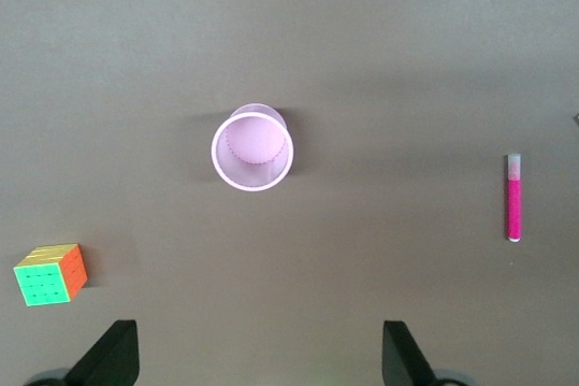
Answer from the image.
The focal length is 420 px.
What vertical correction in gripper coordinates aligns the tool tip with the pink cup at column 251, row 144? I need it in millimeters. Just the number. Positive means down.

-87

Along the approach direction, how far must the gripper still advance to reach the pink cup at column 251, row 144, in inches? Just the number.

15.3

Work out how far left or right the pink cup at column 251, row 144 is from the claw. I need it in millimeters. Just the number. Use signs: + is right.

-36

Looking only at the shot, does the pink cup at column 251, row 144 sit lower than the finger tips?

no

